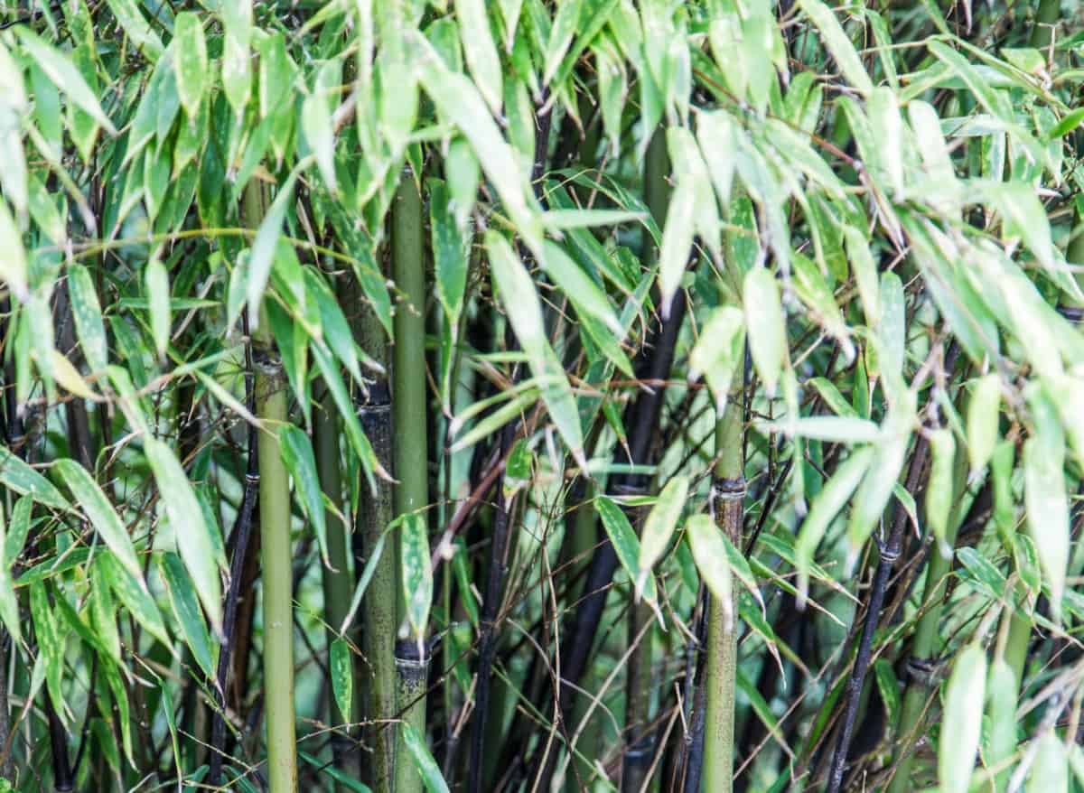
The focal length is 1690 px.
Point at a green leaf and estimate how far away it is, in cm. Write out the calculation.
Location: (536, 340)
Opposite edges: (490, 229), (585, 466)
Size in the image = √((585 − 490)² + (466 − 229)²) = 255 px
True size ≈ 11.9 cm
Depth = focal length × true size ÷ size in the image = 1690 × 11.9 ÷ 255 = 78.9 cm
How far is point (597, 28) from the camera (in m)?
0.818
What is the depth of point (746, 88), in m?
0.826
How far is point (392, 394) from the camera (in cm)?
98.9
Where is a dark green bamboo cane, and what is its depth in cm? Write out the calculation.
Location: (338, 561)
Opposite edges: (325, 389), (348, 772)
Size in the image = √((348 − 325)² + (772 − 389)²) = 384 px
True size ≈ 26.3 cm
Depth = focal length × true size ÷ size in the image = 1690 × 26.3 ÷ 384 = 115.7 cm
